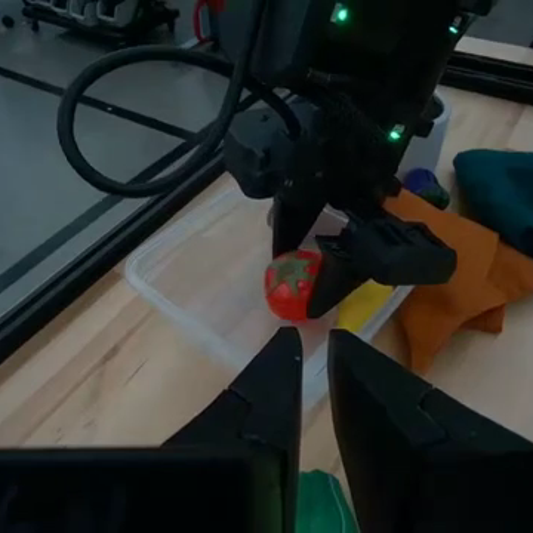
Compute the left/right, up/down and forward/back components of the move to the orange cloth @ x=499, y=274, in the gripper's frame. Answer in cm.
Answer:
right 16.4, down 7.2, forward 24.9
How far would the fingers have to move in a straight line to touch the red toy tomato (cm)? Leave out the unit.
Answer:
23.9
